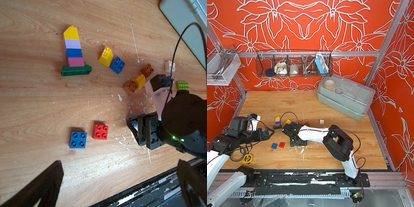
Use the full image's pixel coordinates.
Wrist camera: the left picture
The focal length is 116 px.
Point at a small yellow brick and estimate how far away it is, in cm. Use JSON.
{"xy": [140, 81], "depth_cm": 33.8}
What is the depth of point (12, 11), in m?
0.24
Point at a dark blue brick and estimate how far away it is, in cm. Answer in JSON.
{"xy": [117, 64], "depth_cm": 32.1}
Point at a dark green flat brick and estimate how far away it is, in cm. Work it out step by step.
Pixel: (76, 71)
Endpoints: (62, 71), (92, 69)
Size in the image = sqrt((92 - 62)^2 + (71 - 69)^2) = 30 px
True size ≈ 6.4 cm
Distance from the camera = focal length * true size / size in the image = 116 * 6.4 / 30 = 24.7 cm
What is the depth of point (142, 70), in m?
0.38
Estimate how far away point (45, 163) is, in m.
0.23
